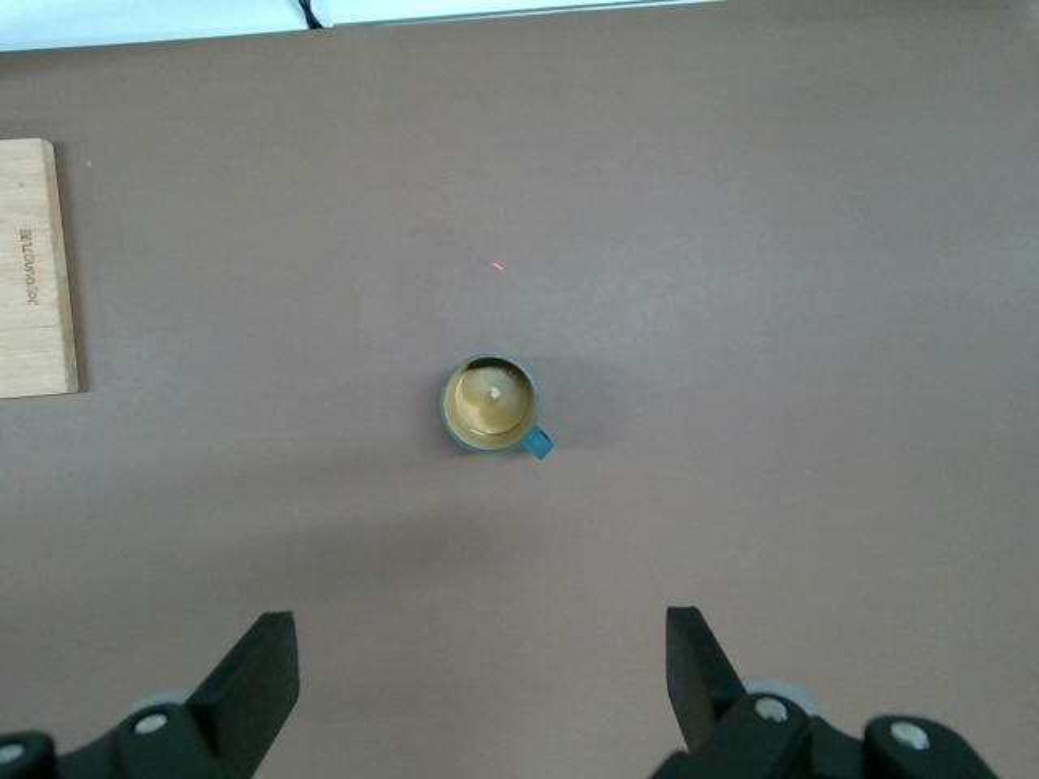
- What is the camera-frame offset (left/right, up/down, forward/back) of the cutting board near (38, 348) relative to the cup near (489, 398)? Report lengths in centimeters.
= left 43.2; up 4.8; back 2.3
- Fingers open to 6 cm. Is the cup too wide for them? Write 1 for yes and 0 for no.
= 1
